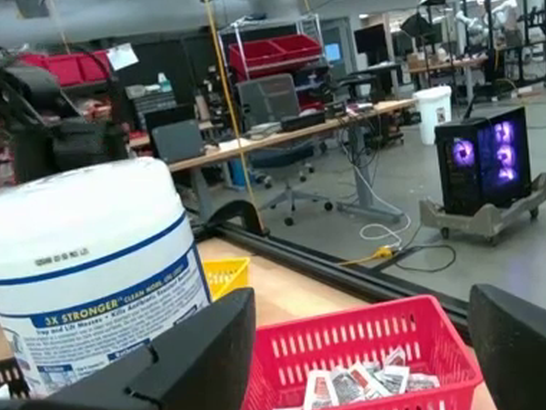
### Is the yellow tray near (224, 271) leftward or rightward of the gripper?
left

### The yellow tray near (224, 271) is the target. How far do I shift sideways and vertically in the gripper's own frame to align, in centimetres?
11.4 to the left, then 18.4 down

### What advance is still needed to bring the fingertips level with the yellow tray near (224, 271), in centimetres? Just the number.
38.8

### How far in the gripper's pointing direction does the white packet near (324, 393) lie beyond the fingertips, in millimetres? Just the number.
172

